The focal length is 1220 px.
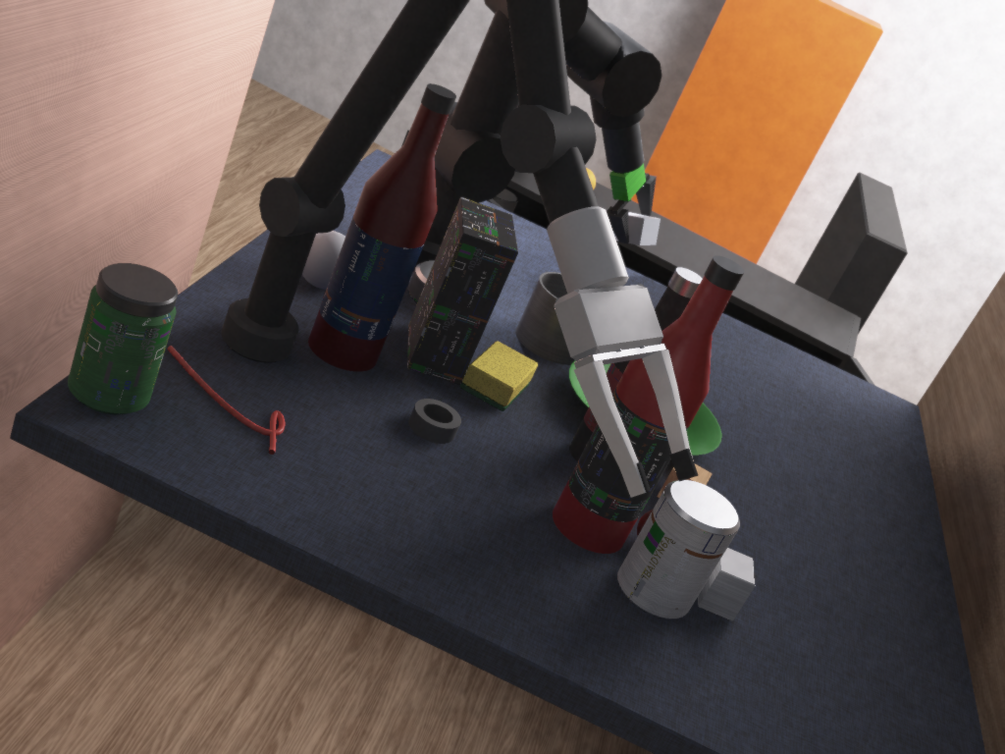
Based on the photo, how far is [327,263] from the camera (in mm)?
1353

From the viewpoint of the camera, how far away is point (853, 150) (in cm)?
403.6

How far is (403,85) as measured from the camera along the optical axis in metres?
1.062

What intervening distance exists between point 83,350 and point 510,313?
630mm

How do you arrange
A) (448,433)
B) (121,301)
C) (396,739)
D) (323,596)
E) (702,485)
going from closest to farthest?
(121,301) → (702,485) → (448,433) → (396,739) → (323,596)

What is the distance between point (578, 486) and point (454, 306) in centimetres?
25.3

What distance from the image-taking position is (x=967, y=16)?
12.427 feet

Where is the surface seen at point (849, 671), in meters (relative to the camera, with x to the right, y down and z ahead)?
(0.329, 0.279, 1.157)

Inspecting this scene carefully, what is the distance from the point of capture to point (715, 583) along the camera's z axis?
3.719ft

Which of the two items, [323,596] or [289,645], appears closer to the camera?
[289,645]

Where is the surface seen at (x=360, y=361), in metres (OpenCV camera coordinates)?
(-0.147, -0.016, 1.264)

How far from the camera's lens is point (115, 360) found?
1016 mm

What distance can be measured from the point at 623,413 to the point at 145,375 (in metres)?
0.419

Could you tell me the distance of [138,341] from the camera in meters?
1.011

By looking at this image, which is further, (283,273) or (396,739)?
(396,739)

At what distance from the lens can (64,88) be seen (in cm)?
131.4

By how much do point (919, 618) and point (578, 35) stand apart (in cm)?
76.7
